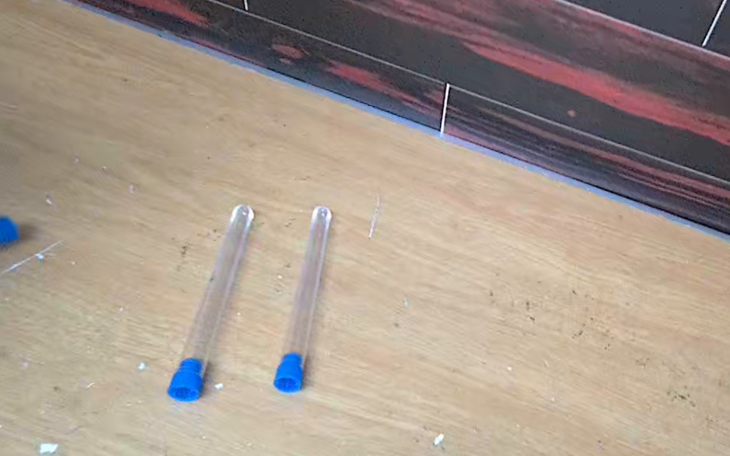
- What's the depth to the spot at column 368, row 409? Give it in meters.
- Estimated at 0.336 m.
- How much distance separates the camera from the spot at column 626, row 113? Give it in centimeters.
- 48.4 cm.
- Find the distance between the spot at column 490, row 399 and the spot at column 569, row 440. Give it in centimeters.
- Close to 5.9 cm.
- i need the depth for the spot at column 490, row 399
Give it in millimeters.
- Around 339 mm.
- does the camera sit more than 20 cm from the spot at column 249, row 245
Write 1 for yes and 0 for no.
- 1
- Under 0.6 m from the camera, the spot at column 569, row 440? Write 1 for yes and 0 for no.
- 1
